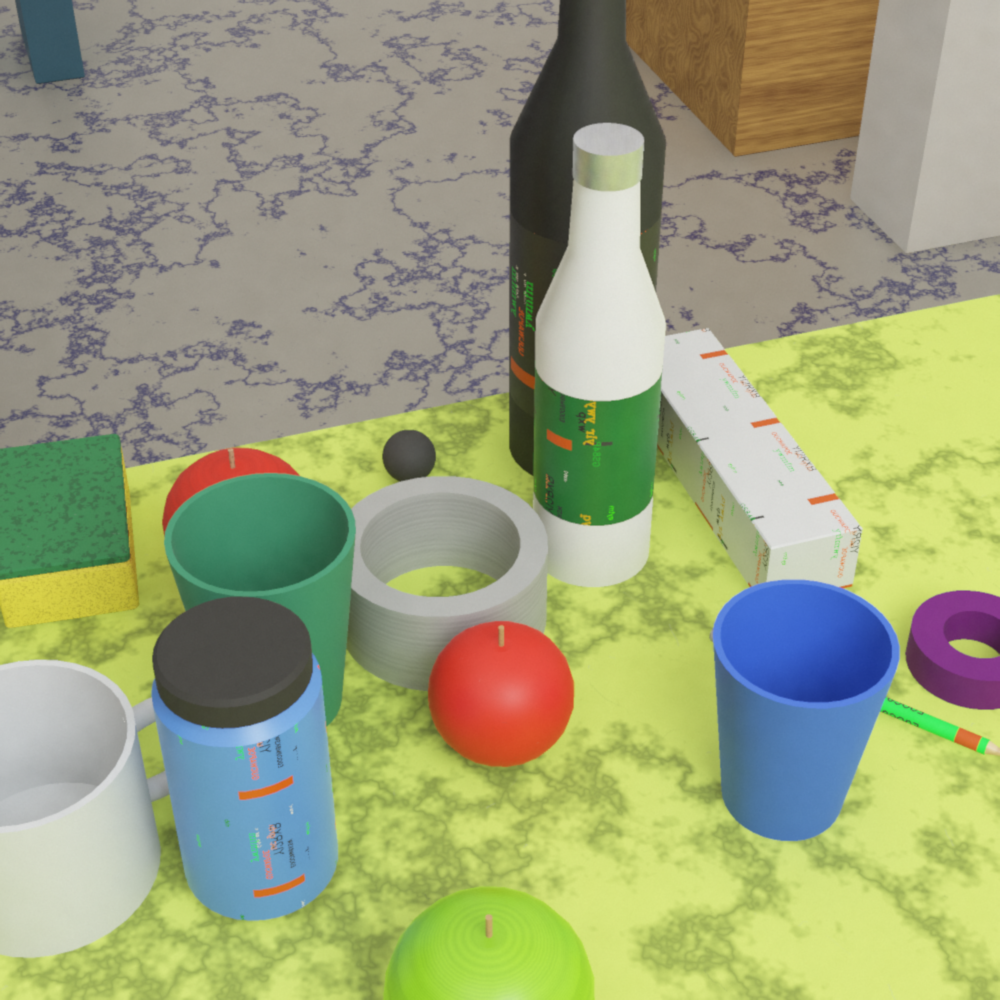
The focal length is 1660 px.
Q1. From the camera, how far is the mug at (93, 839)? Measure in cm. A rough figure will do.
A1. approx. 64cm

Q2. How far into the scene is the bottle at (599, 374), counting from the camera? Measure in cm. A rough figure will do.
A2. approx. 75cm

Q3. Give me the depth of pixel (532, 750). Measure in cm. A rough figure will do.
A3. approx. 72cm

Q4. From where this photo was taken, how far away is pixel (593, 216)? Measure in cm. A rough figure will do.
A4. approx. 72cm

Q5. Depth check: which is nearer the camera, the ball at (408, 455) or the cup at (787, 740)?
A5. the cup

